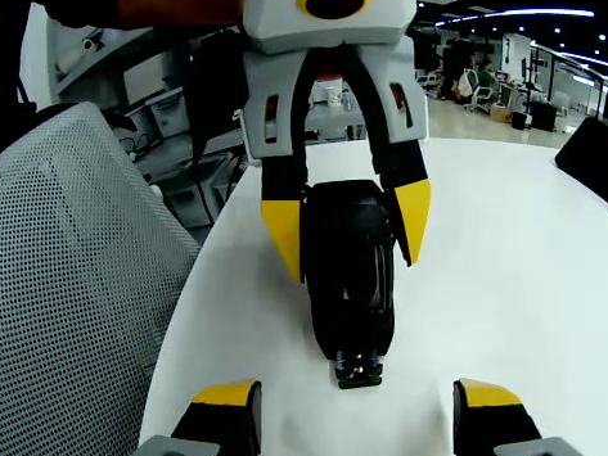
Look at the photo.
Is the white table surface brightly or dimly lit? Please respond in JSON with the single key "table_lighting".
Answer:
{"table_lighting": "bright"}
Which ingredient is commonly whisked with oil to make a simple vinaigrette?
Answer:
Vinegar
Of the tape measure at (350, 272) and pixel (237, 311), which lies nearer to the camera?
Answer:
The tape measure at (350, 272).
Is pixel (435, 123) more than 2300 mm from where the picture was taken?
Answer:
Yes.
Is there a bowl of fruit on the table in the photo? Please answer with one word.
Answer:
No
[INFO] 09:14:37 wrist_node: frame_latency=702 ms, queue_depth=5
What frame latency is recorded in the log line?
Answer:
The recorded frame latency is 702 ms.
What distance separates pixel (476, 243) from the camera? Roughly is fine.
Answer:
Roughly 209 mm.
Tell me which of pixel (482, 46) and pixel (446, 289) sits nearer to the lens.
Answer:
Pixel (446, 289).
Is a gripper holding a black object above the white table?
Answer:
Yes, it is.
